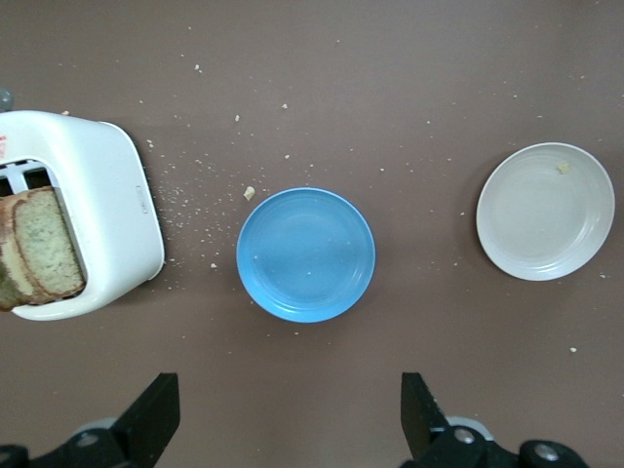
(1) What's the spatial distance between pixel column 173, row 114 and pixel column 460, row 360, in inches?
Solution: Pixel column 173, row 114 and pixel column 460, row 360 sit about 22.3 in from each other.
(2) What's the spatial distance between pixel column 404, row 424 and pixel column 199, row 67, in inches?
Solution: Pixel column 404, row 424 and pixel column 199, row 67 sit about 20.4 in from each other.
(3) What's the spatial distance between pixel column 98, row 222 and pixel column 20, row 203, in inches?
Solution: Pixel column 98, row 222 and pixel column 20, row 203 sit about 2.7 in from each other.
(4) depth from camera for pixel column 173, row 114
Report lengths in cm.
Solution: The range from the camera to pixel column 173, row 114 is 52.5 cm.
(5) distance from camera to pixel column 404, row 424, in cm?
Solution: The distance between the lens and pixel column 404, row 424 is 14.4 cm.
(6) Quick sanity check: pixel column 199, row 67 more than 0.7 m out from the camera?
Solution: no
